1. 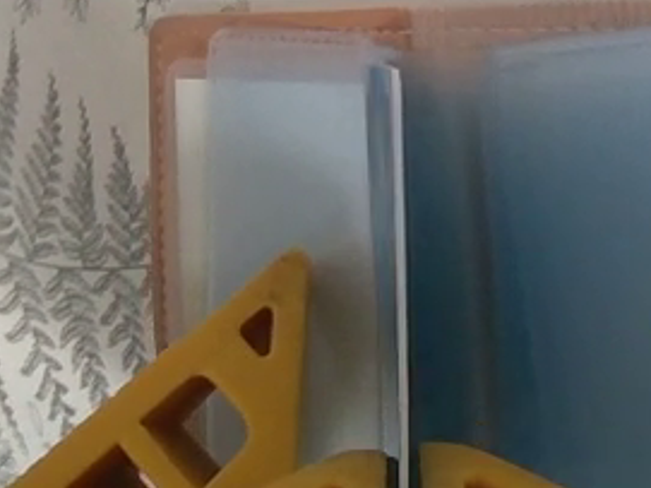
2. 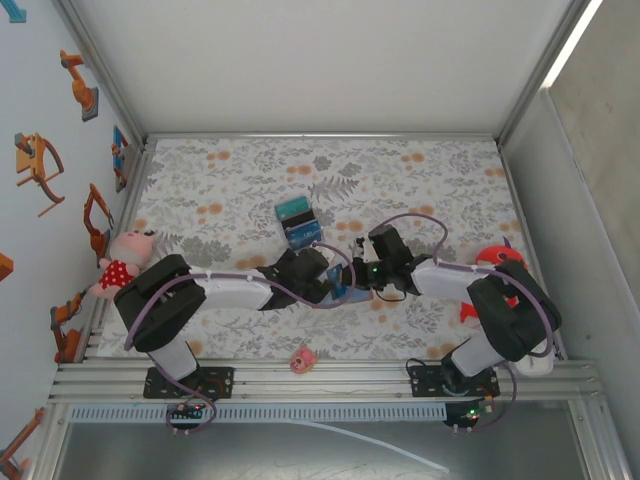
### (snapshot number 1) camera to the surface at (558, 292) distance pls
Maybe 4.1 inches.

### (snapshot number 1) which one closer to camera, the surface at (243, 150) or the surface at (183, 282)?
That's the surface at (243, 150).

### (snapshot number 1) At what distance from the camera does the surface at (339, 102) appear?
About 4.9 inches from the camera.

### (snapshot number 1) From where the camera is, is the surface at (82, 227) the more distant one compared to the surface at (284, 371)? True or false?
True

